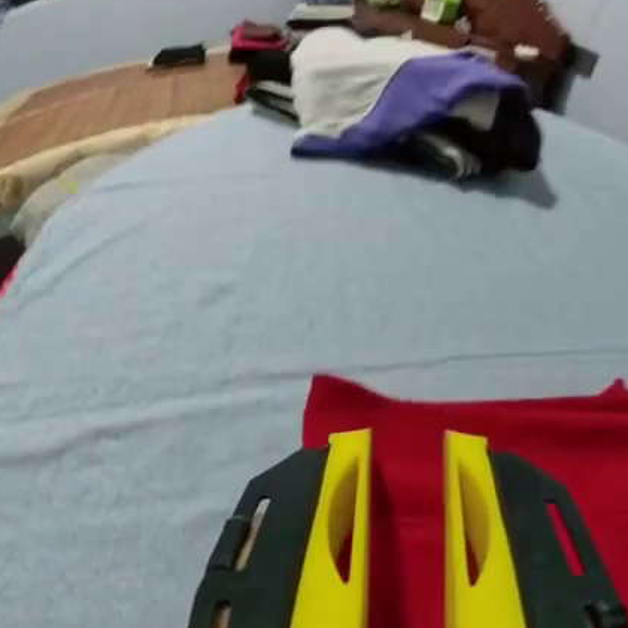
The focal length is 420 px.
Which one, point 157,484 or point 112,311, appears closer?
point 157,484

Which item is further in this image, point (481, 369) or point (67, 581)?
point (481, 369)

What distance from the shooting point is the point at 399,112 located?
0.510m

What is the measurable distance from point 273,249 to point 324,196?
0.114 metres

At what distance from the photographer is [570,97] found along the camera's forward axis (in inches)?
50.11

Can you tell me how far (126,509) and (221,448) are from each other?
0.067m

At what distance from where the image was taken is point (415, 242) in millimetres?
407

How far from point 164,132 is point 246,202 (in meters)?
1.254

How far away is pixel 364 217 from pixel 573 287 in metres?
0.222

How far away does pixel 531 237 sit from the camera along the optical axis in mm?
432

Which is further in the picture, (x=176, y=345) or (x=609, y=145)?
(x=609, y=145)

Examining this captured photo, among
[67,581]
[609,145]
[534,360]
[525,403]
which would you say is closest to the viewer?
[67,581]

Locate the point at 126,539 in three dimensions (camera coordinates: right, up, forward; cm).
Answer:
(-11.0, -11.4, 20.1)

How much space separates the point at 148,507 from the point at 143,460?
0.032 metres

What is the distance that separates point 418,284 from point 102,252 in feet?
0.972

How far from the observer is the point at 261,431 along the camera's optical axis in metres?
0.251

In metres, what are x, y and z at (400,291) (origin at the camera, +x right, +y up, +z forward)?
(0.071, 0.020, 0.350)

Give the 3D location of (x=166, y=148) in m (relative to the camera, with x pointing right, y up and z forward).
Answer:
(-0.208, 0.237, 0.578)

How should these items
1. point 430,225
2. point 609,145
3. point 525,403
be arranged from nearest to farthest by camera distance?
point 525,403
point 430,225
point 609,145

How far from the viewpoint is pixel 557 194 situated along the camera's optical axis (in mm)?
531

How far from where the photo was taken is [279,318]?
0.324 metres

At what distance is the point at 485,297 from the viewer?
350mm

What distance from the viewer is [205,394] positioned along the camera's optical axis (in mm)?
272
